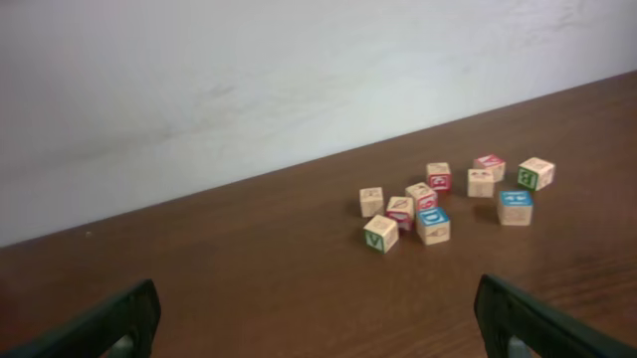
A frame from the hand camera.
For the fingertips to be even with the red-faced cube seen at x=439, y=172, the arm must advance 13.8 inches.
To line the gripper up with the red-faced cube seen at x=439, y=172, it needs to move 6.8 inches to the right.
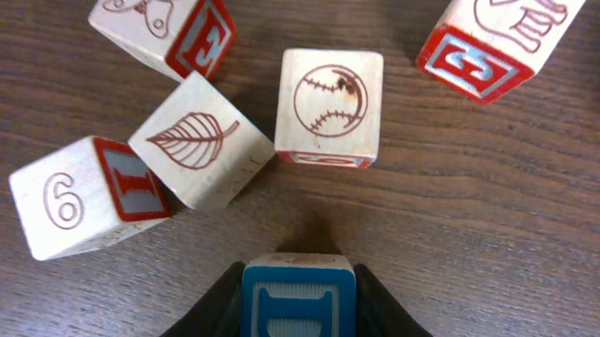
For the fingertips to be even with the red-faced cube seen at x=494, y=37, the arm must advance 0.8 inches.
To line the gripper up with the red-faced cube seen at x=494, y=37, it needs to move 2.1 inches to the right.
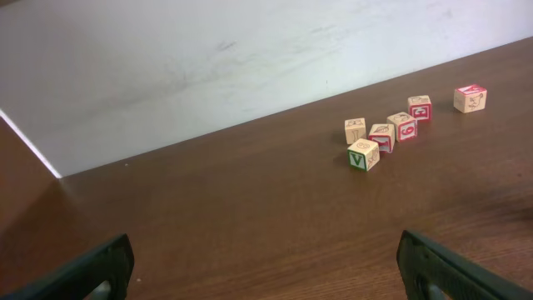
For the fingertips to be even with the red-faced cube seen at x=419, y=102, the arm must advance 13.3 inches.
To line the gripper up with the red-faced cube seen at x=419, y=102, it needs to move 9.3 inches to the right.
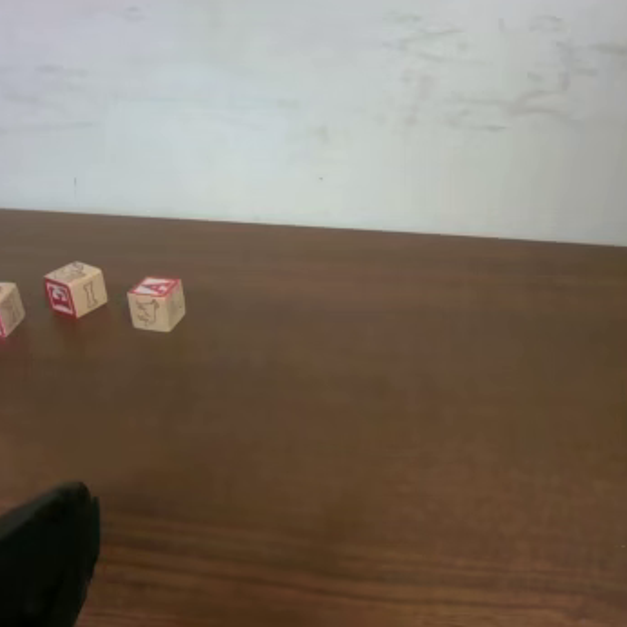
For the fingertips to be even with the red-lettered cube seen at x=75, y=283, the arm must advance 13.2 inches.
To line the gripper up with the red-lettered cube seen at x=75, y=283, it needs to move 9.1 inches to the left.
